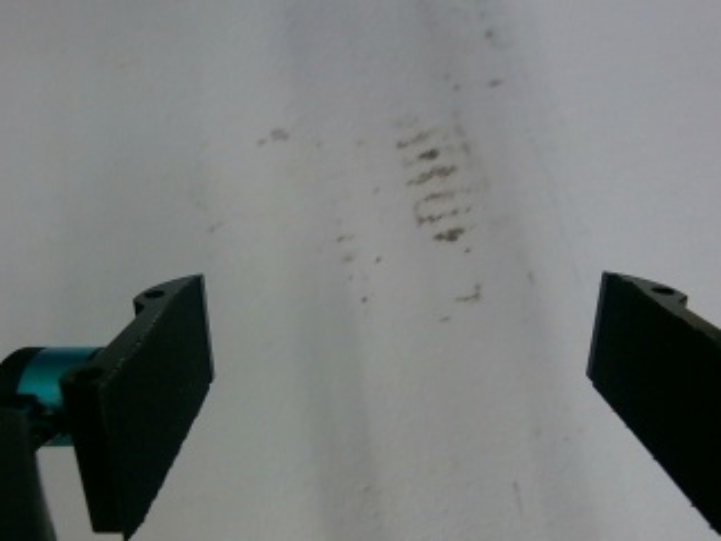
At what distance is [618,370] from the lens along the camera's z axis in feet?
0.311

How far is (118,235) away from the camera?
0.777 ft

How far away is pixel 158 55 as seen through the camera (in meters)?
0.259

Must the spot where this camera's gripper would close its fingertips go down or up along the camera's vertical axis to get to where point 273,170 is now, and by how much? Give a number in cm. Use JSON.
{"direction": "up", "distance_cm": 6.0}

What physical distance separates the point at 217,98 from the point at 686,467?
25.2cm

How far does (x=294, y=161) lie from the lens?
25.5cm

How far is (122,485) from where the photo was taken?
0.066 m

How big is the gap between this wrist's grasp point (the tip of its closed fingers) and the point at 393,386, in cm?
13.4

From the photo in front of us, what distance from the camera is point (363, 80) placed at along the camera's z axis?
0.269 m

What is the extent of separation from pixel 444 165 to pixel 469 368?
0.107 m

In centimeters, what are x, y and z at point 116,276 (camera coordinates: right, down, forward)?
(-11.9, 0.3, 23.3)

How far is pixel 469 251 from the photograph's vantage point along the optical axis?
0.837 ft

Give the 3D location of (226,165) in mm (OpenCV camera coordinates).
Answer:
(-69, -54, 250)

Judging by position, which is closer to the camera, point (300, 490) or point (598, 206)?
point (300, 490)

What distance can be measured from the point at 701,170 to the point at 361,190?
19.7 cm

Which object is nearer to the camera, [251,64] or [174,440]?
[174,440]

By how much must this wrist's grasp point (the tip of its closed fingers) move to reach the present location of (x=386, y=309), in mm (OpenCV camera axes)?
(7, 11, 132)

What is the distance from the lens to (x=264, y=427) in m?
0.227

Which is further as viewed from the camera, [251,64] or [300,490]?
[251,64]

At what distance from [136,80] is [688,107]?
1.027 feet

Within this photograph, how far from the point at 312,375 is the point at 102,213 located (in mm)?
131

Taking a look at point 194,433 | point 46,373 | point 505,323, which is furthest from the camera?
point 505,323

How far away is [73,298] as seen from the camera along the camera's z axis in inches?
9.00

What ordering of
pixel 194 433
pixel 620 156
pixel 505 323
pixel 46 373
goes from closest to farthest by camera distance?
pixel 46 373 → pixel 194 433 → pixel 505 323 → pixel 620 156

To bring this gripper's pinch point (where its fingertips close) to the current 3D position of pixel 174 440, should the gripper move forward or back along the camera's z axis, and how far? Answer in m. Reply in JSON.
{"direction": "back", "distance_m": 0.030}

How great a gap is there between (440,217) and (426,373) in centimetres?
8.0

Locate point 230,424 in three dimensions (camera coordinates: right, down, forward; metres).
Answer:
(-0.060, 0.072, 0.225)
